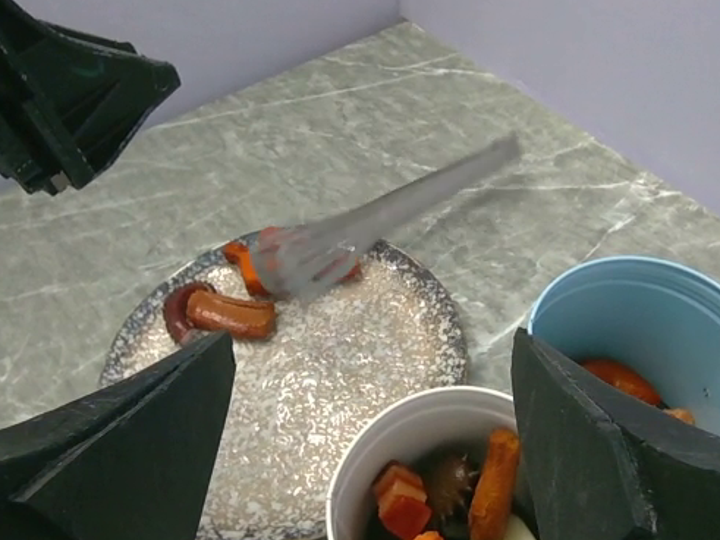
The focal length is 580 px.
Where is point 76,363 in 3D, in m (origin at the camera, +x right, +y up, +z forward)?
(-0.232, -0.077, 0.483)

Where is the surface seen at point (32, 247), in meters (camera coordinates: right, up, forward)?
(-0.323, 0.022, 0.583)

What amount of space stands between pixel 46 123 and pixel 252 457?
0.250 meters

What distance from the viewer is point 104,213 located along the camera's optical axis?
1.981 feet

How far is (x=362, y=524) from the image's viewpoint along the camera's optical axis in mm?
284

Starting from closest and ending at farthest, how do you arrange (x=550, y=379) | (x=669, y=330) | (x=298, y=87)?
1. (x=550, y=379)
2. (x=669, y=330)
3. (x=298, y=87)

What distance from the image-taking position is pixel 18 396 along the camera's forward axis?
46.9cm

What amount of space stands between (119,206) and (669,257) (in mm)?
530

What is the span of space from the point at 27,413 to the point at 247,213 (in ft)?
0.827

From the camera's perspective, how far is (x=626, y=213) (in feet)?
1.675

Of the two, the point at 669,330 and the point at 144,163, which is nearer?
the point at 669,330

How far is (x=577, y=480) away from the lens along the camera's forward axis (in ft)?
0.303

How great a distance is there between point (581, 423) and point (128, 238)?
553 mm

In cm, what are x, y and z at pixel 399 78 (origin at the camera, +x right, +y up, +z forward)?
(4.8, 23.2, 69.8)

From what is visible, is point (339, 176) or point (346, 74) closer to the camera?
point (339, 176)

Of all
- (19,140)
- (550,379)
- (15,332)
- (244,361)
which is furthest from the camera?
(15,332)

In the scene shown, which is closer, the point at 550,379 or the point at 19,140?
the point at 550,379

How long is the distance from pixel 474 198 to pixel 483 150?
0.226 ft

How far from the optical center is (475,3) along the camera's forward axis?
2.186ft

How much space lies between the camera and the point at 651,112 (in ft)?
1.698

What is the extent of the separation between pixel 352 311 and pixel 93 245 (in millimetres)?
281

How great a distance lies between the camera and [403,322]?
455 millimetres

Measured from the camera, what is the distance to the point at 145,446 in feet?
0.324
